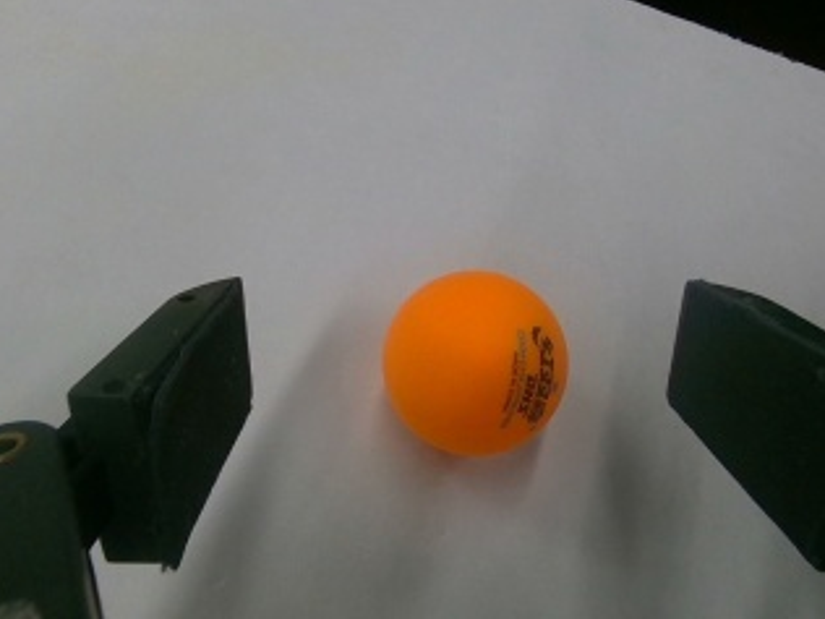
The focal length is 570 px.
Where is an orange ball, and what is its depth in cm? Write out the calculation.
Location: (476, 361)
Edge pixels: (392, 323), (558, 406)
Apparent size = sqrt((558 - 392)^2 + (406 - 323)^2) = 186 px
Actual size: about 3.7 cm
Depth = focal length * actual size / apparent size = 570 * 3.7 / 186 = 11.3 cm
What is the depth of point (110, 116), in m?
0.165
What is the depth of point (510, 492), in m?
0.132
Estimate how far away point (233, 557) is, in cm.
11.6
